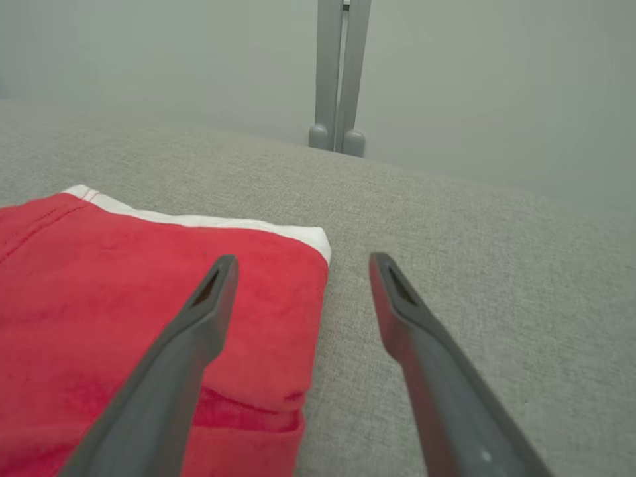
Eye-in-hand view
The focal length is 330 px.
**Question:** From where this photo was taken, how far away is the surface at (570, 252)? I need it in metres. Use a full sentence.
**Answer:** The distance from the camera to the surface at (570, 252) is 0.234 m.

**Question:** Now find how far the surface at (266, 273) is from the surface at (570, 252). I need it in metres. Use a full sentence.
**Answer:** A string stretched from the surface at (570, 252) to the surface at (266, 273) would measure 0.213 m.

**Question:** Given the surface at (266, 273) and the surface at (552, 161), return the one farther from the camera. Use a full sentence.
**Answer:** From the camera's viewpoint, the farther of the surface at (266, 273) and the surface at (552, 161) is the surface at (552, 161).

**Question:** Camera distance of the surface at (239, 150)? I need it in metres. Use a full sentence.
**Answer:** The camera sees the surface at (239, 150) at a depth of 0.311 m.

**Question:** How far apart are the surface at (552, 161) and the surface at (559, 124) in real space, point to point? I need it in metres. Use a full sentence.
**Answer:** The surface at (552, 161) and the surface at (559, 124) are 0.063 m apart.

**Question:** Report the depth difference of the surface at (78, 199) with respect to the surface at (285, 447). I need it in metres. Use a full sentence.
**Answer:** Behind the surface at (285, 447), at a greater camera distance, sits the surface at (78, 199), by 0.057 m.

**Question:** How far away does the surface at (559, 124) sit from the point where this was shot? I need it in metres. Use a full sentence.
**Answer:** From the lens, the surface at (559, 124) is about 0.501 m away.

